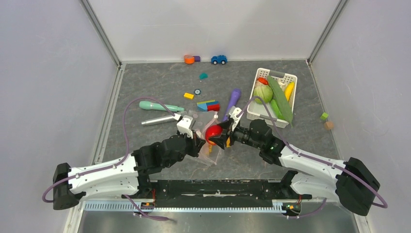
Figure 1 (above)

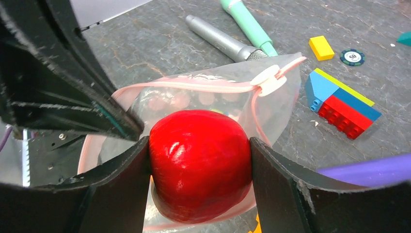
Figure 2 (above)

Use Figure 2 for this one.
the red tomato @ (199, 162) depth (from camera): 11.6 centimetres
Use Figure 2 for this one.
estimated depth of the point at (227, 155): 12.3 centimetres
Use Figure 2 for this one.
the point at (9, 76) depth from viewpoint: 11.9 centimetres
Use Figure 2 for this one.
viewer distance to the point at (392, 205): 3.9 centimetres
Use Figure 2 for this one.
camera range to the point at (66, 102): 14.1 centimetres
